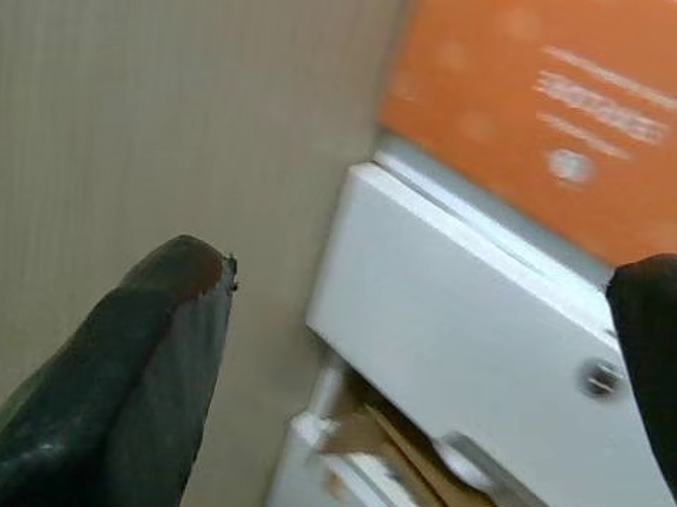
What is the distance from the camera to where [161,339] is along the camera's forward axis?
69mm

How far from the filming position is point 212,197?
35.2 centimetres

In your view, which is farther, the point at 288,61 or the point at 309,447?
the point at 309,447

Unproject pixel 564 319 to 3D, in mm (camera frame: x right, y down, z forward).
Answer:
(130, 38, 329)

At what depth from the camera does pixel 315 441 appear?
565mm

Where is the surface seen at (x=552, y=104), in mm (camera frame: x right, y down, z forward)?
(121, -84, 320)

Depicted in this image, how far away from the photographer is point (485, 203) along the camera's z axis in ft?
1.24

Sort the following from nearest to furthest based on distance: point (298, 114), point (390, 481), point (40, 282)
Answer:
1. point (40, 282)
2. point (298, 114)
3. point (390, 481)

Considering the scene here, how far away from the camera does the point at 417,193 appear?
0.40 meters

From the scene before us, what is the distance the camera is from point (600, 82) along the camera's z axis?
0.978 ft

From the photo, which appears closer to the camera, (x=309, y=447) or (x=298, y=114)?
(x=298, y=114)

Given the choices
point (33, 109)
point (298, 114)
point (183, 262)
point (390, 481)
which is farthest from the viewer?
point (390, 481)

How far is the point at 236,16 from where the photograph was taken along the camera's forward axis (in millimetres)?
297

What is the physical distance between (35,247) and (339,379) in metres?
0.31

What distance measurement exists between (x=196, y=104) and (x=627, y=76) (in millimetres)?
223

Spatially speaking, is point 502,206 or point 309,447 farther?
point 309,447

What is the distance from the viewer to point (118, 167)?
0.30 meters

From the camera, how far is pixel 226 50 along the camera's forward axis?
11.98 inches

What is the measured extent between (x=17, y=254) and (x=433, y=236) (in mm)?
234

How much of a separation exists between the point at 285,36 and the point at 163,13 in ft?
0.25

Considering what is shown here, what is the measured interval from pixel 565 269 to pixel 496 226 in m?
0.05

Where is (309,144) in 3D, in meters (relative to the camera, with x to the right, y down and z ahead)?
(-0.018, -0.072, 0.385)

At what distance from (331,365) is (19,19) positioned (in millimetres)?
383
